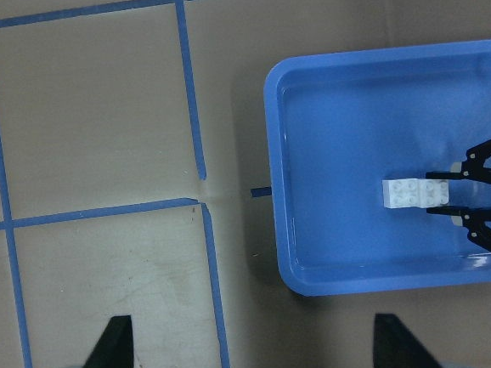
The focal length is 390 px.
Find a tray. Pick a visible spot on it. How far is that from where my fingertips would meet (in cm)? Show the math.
Where the fingertips would meet: pixel (255, 318), depth ≈ 16.0 cm
Tray: pixel (357, 120), depth ≈ 46.1 cm
Ahead = object depth - fingertip depth = 46.1 - 16.0 = 30.1 cm
Right of the fingertips ≈ 14.2 cm
Down from the fingertips ≈ -12.3 cm
Total distance = √(ahead² + right² + down²) = √(30.1² + 14.2² + (-12.3)²) = 35.5 cm
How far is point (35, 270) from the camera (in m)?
0.47
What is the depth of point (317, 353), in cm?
47.1
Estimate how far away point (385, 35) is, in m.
0.46
